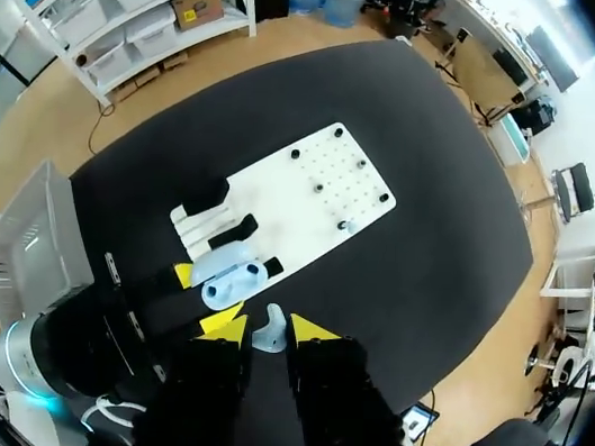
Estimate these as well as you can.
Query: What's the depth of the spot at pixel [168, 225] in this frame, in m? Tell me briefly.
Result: The spot at pixel [168, 225] sits 0.306 metres from the camera.
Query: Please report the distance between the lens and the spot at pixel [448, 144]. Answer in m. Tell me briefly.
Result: The estimated depth of the spot at pixel [448, 144] from the camera is 0.389 metres.
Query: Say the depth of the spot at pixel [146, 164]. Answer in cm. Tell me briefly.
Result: The camera is separated from the spot at pixel [146, 164] by 31.8 centimetres.
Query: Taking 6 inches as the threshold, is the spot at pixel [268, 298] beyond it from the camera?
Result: Yes
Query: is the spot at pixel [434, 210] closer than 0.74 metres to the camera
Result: Yes
